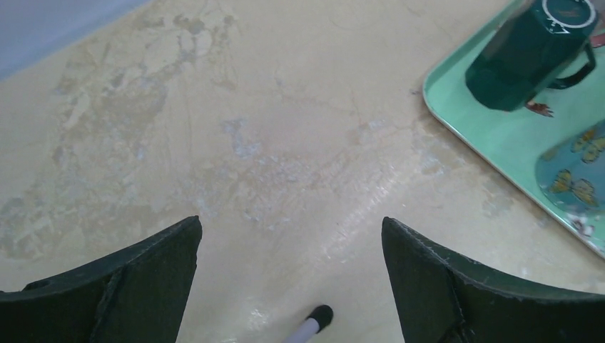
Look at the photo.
### If this photo were flipped horizontally, would the mug seen at <539, 42> appear on the left or right side of the gripper? Format: JSON
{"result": "left"}

### From which side should air be blown at the mug seen at <539, 42> to move it toward the photo's middle, right or left? Format: JSON
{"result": "right"}

